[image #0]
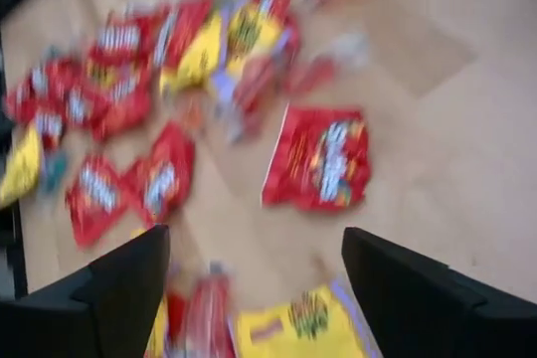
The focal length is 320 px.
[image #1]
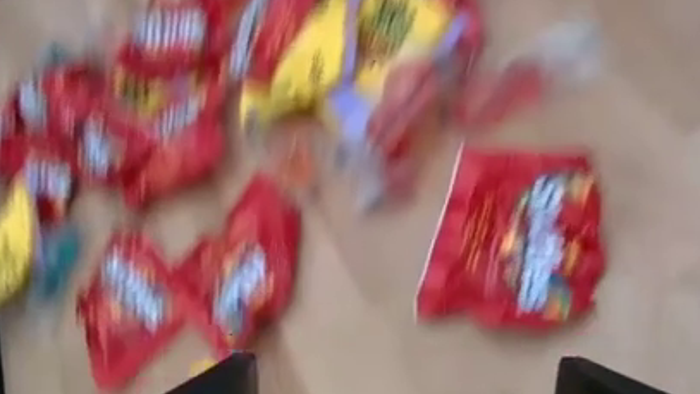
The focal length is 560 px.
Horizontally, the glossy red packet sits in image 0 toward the left.
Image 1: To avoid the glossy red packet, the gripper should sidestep right.
